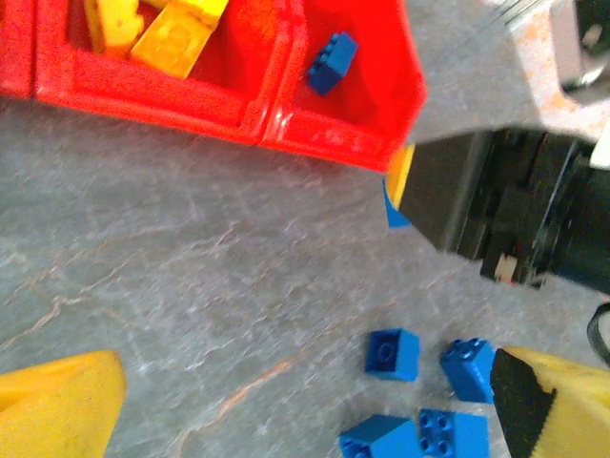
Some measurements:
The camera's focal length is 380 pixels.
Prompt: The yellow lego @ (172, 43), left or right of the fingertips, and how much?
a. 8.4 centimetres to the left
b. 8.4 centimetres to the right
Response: a. 8.4 centimetres to the left

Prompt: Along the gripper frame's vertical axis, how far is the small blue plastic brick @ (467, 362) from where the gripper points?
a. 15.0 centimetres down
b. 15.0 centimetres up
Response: a. 15.0 centimetres down

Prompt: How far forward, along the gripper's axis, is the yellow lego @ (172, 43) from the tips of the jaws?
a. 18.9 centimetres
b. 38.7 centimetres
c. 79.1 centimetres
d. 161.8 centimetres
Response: a. 18.9 centimetres

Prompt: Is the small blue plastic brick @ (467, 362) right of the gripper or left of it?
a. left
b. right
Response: b. right

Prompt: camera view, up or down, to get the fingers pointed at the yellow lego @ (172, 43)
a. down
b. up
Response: b. up

